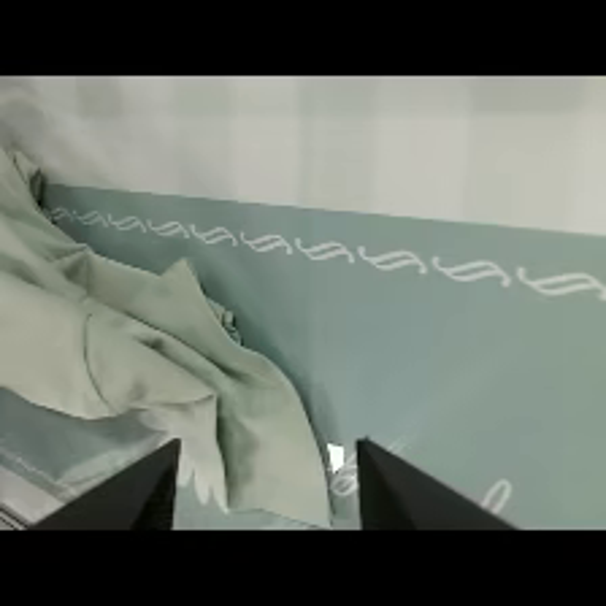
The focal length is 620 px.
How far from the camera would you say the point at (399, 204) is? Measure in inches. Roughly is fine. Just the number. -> 11
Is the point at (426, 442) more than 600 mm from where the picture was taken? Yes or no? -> no
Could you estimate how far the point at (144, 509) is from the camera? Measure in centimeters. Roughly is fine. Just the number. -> 15
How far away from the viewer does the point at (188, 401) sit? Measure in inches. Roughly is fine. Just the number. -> 14
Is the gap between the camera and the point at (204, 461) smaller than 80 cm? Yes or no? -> yes
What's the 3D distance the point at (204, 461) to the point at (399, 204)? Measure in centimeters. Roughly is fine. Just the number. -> 20
